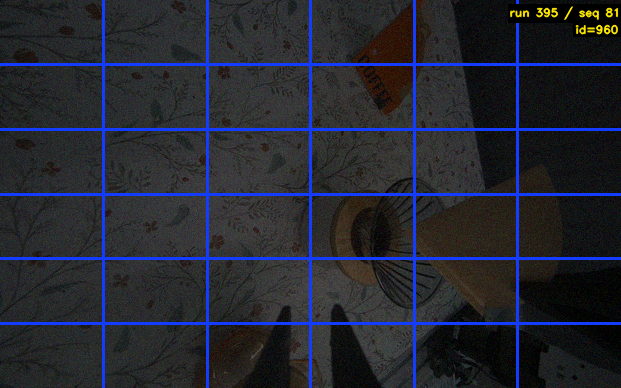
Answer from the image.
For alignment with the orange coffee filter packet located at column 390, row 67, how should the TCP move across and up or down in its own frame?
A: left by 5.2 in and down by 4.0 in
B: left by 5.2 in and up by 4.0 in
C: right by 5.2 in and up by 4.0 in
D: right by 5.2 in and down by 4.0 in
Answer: C
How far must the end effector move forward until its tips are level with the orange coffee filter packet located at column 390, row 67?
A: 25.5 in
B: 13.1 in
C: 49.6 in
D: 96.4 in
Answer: B
